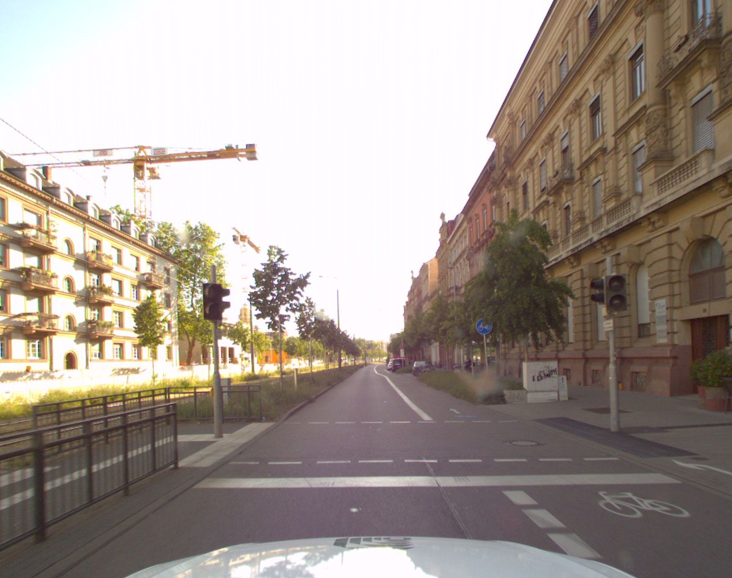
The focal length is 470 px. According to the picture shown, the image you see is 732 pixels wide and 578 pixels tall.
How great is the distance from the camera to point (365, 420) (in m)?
12.3

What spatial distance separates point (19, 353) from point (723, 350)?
40489 millimetres

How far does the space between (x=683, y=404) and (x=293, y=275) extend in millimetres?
13928

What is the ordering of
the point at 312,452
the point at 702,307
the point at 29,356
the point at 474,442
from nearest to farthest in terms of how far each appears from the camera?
the point at 312,452 → the point at 474,442 → the point at 702,307 → the point at 29,356

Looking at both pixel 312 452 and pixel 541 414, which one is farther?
pixel 541 414

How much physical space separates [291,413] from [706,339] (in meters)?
13.3

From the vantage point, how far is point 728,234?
13545mm

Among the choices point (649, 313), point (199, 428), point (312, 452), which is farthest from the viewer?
point (649, 313)

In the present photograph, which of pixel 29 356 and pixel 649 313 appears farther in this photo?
pixel 29 356

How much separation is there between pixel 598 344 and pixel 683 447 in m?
15.0

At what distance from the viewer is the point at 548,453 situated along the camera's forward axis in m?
7.48

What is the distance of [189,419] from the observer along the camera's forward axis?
11.9 m

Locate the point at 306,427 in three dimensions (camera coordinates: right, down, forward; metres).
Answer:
(-1.45, 3.32, 11.15)

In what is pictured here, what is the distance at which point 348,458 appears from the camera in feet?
24.0

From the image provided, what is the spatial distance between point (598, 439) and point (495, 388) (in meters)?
9.15

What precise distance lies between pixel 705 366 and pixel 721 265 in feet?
13.8

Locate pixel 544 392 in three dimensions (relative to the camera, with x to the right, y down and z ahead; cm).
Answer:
(640, 370, 1667)

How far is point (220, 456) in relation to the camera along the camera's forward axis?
7.51 metres

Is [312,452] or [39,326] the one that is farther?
[39,326]

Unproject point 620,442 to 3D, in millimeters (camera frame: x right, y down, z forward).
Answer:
(4613, 2758, 8302)

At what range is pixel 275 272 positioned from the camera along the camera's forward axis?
1933 centimetres

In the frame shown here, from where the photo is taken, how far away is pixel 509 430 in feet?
33.6

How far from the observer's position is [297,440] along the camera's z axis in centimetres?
911
